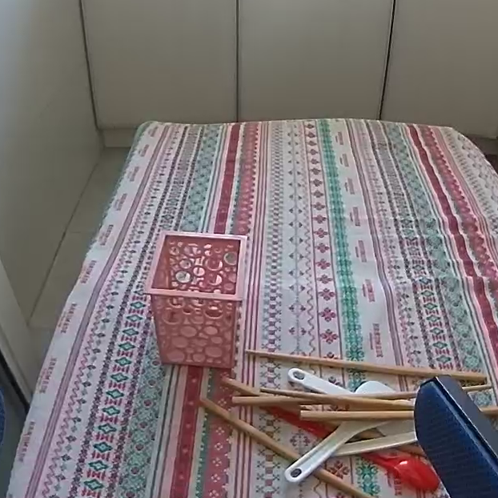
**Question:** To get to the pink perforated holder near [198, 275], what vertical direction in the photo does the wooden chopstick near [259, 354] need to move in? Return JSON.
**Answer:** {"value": "up"}

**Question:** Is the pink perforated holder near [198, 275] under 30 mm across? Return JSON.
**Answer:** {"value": false}

